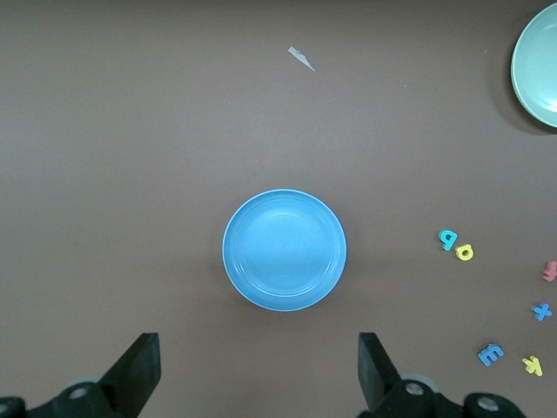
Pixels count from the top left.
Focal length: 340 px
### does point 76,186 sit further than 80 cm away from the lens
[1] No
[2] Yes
[1] No

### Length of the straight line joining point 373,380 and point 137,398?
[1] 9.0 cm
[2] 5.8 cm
[1] 9.0 cm

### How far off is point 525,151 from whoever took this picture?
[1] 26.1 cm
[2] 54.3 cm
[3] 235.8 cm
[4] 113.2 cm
[2] 54.3 cm

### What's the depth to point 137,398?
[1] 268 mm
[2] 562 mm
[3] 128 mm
[3] 128 mm

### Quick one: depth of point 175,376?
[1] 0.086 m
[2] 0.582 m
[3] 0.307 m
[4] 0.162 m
[2] 0.582 m

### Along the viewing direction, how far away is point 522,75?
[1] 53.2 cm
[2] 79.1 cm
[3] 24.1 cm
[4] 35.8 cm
[1] 53.2 cm

